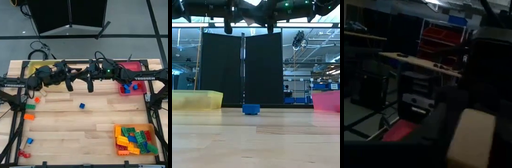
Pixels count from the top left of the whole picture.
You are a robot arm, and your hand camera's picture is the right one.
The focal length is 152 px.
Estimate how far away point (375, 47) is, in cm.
341.9
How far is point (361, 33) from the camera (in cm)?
315.7
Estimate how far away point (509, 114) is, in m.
0.13
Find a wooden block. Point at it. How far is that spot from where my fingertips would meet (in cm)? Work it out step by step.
Where the fingertips would meet: pixel (461, 111), depth: about 11.0 cm
Wooden block: pixel (470, 135), depth: about 7.0 cm
Ahead = object depth - fingertip depth = 7.0 - 11.0 = -4.0 cm
Right of the fingertips: about 0.0 cm
Down from the fingertips: about 0.4 cm
Straight-line distance = sqrt(ahead^2 + right^2 + down^2) = sqrt((-4.0)^2 + 0.0^2 + 0.4^2) = 4.0 cm
